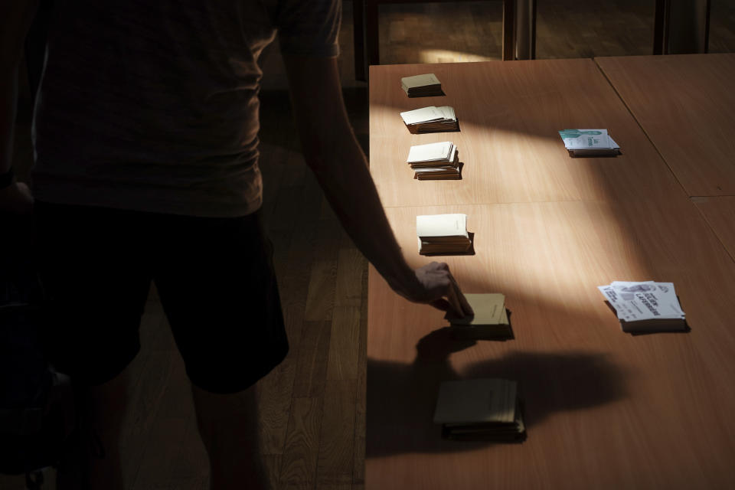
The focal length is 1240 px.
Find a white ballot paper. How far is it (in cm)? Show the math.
Position in the image: (643, 300)
Edge pixels: (597, 288), (681, 307)
Span in the image = sqrt((681 - 597)**2 + (307 - 288)**2) = 86 px
Actual span ~ 16.1 cm
Distance from the camera = focal length * actual span / span in the image = 1240 * 16.1 / 86 = 232.1 cm
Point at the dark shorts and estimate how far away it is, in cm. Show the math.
Position in the image: (184, 280)
Edge pixels: (39, 266), (282, 317)
Span in the image = sqrt((282 - 39)**2 + (317 - 266)**2) = 248 px
Actual span ~ 40.1 cm
Distance from the camera = focal length * actual span / span in the image = 1240 * 40.1 / 248 = 200.5 cm
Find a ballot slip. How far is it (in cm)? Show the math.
Position in the image: (480, 410)
Edge pixels: (436, 404), (522, 416)
Span in the image = sqrt((522 - 436)**2 + (416 - 404)**2) = 87 px
Actual span ~ 14.1 cm
Distance from the camera = focal length * actual span / span in the image = 1240 * 14.1 / 87 = 201.0 cm
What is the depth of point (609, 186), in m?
2.911
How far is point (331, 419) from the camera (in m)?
3.172
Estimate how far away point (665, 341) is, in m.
2.238
